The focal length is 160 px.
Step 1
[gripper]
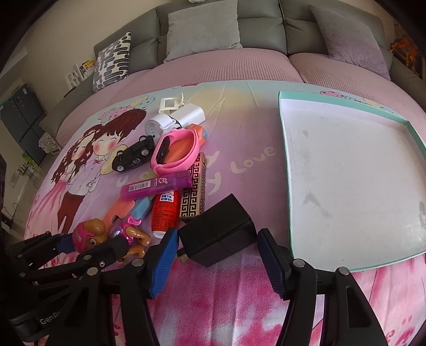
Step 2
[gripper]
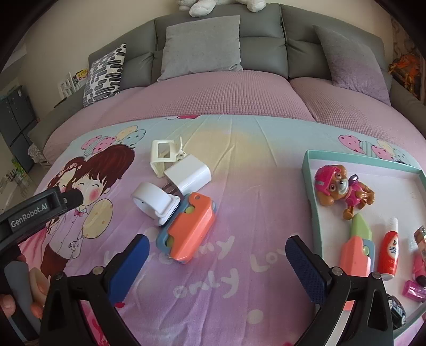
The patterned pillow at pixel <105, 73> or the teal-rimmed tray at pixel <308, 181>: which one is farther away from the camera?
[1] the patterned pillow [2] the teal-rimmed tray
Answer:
1
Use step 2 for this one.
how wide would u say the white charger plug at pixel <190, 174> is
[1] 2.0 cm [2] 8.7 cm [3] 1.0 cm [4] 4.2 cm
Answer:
4
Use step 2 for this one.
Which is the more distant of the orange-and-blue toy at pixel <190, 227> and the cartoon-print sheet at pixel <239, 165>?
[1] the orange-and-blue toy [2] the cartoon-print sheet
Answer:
2
